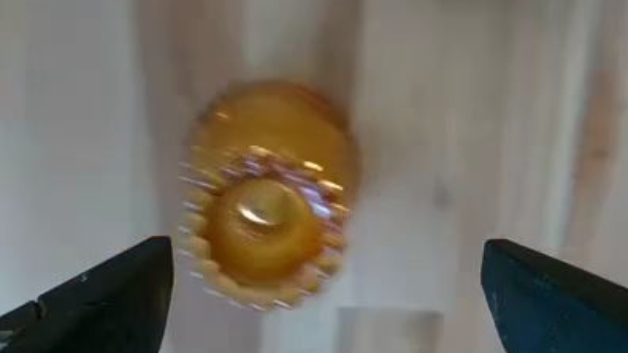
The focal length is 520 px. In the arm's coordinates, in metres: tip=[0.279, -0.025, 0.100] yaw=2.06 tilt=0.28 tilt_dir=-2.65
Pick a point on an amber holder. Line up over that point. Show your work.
Amber holder: pixel (267, 216)
Where the gripper would land: (326, 260)
Gap right in the image ≈ -0.014 m
Gap up in the image ≈ 0.011 m
Image right, in the arm's axes = (cos(yaw), sin(yaw)) = (cos(2.06), sin(2.06)) = (-0.470, 0.883)
Image up, in the arm's axes = (-sin(yaw), cos(yaw)) = (-0.883, -0.470)
Move = gap right × image right + gap up × image up = -0.014 × (-0.470, 0.883) + 0.011 × (-0.883, -0.470) = (-0.003, -0.018) m
New position = tip + move = (0.279, -0.025) + (-0.003, -0.018) = (0.276, -0.043) m
Length of the move = √((-0.003)² + (-0.018)²) = 0.018 m
Already lined up (within 0.02 m)? 0.018 < 0.02, so yes
